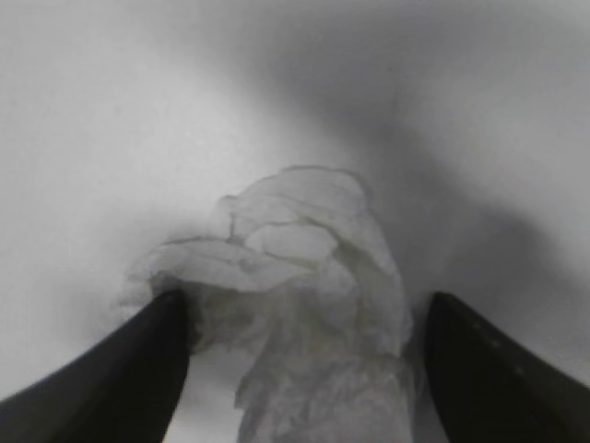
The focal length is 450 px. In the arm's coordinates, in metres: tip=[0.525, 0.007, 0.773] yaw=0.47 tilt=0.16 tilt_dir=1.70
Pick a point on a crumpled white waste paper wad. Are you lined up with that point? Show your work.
Crumpled white waste paper wad: pixel (300, 244)
Spot straight below the gripper: (303, 326)
Offset right in the image ≈ -0.002 m
Offset up in the image ≈ 0.026 m
Image right, in the arm's axes = (cos(yaw), sin(yaw)) = (cos(0.47), sin(0.47)) = (0.892, 0.453)
Image up, in the arm's axes = (-sin(yaw), cos(yaw)) = (-0.453, 0.892)
Move = offset right × image right + offset up × image up = -0.002 × (0.892, 0.453) + 0.026 × (-0.453, 0.892) = (-0.014, 0.022) m
New position = tip + move = (0.525, 0.007) + (-0.014, 0.022) = (0.511, 0.029) m
Distance to move = √((-0.014)² + 0.022²) = 0.026 m
Lined up (within 0.02 m)? 0.026 ≥ 0.02, so no
